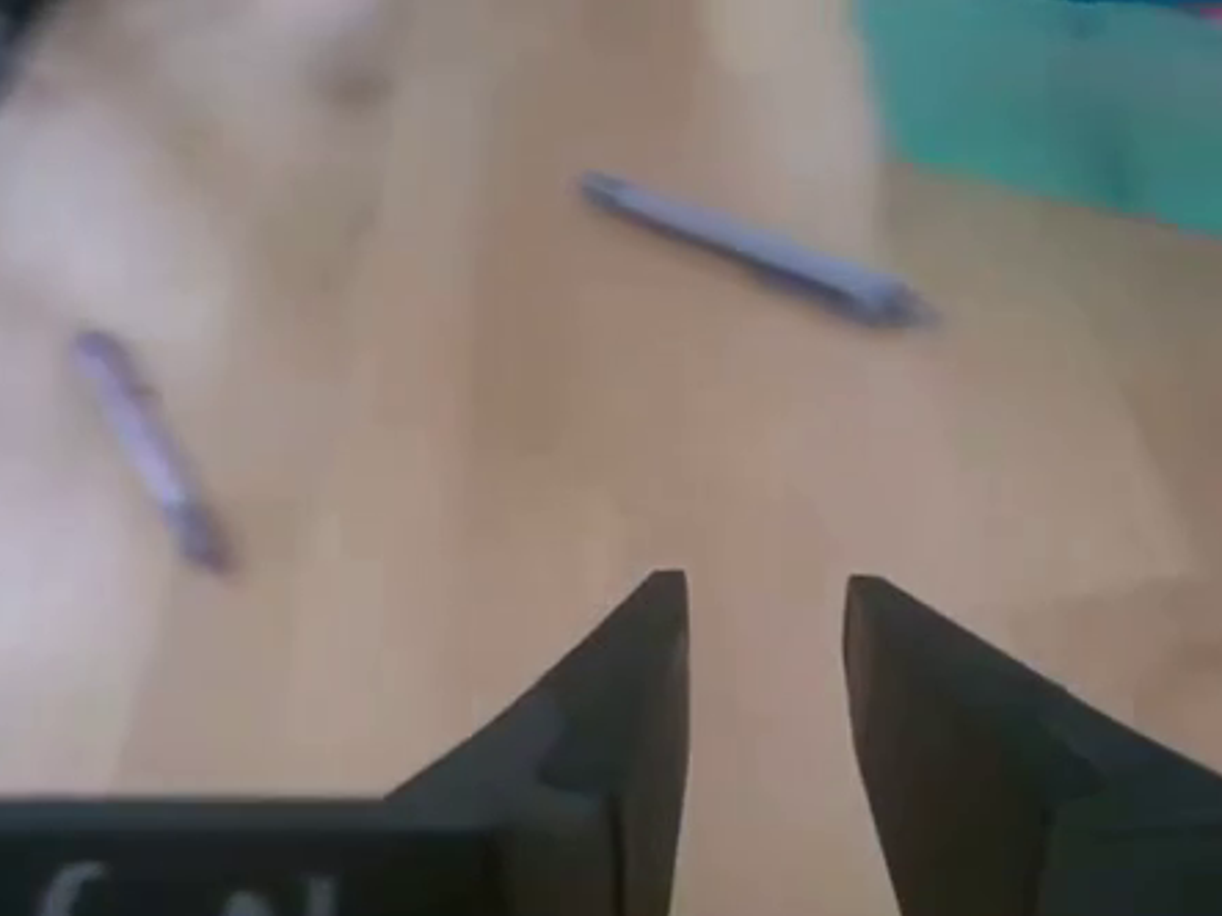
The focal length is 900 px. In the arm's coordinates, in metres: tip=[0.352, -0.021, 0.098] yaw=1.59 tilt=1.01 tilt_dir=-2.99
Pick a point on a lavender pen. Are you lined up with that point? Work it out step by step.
Lavender pen: at (100, 354)
Spot straight below the gripper: (838, 854)
Offset right in the image: about -0.257 m
Offset up in the image: about 0.186 m
Image right, in the arm's axes = (cos(yaw), sin(yaw)) = (cos(1.59), sin(1.59)) = (-0.019, 1.000)
Image up, in the arm's axes = (-sin(yaw), cos(yaw)) = (-1.000, -0.019)
Move = offset right * image right + offset up * image up = -0.257 * (-0.019, 1.000) + 0.186 * (-1.000, -0.019) = (-0.181, -0.261) m
Goal = tip + move = (0.352, -0.021) + (-0.181, -0.261) = (0.171, -0.282) m
Length of the move = sqrt((-0.181)^2 + (-0.261)^2) = 0.318 m
Lined up (within 0.02 m)? 0.318 >= 0.02, so no
